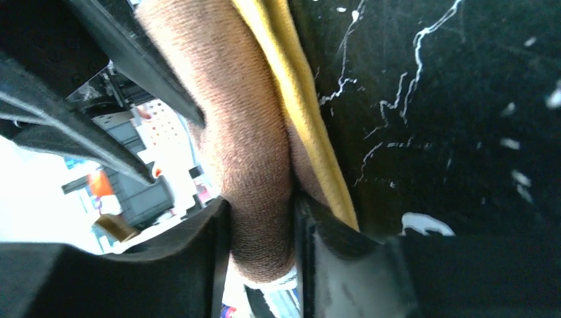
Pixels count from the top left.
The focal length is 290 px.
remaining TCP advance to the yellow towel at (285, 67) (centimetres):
0.6
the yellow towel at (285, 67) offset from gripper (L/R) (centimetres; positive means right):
+1.0
